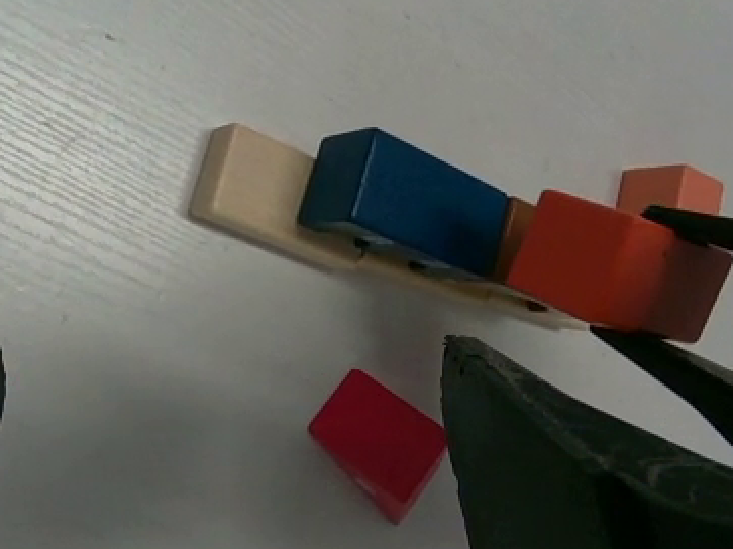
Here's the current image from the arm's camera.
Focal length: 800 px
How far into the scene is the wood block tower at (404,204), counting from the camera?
24.3 centimetres
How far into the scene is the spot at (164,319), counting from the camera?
24.5 centimetres
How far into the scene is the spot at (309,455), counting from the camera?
28.0 centimetres
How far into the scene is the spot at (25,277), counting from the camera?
21.8 centimetres
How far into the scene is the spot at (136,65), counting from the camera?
23.6 centimetres
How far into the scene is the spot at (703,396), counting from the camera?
21.3 centimetres
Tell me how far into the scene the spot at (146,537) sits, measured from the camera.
24.3 centimetres
